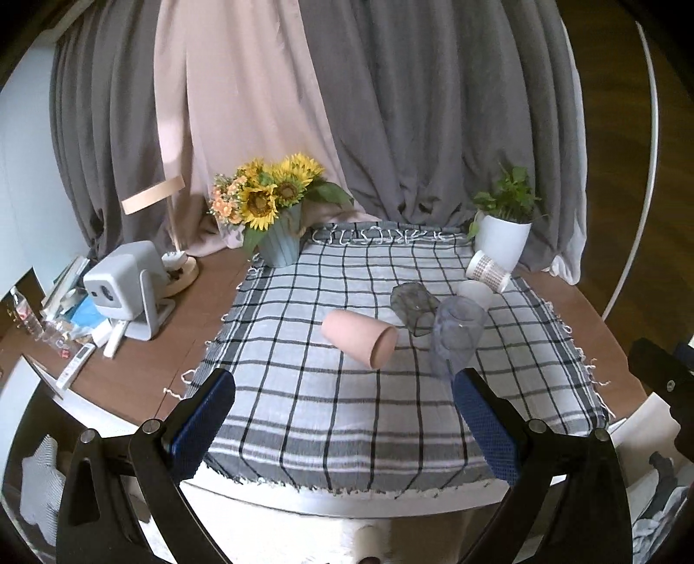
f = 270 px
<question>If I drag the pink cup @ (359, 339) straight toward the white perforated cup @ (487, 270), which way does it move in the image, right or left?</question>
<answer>Right.</answer>
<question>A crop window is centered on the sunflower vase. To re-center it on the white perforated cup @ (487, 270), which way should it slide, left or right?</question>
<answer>Right.</answer>
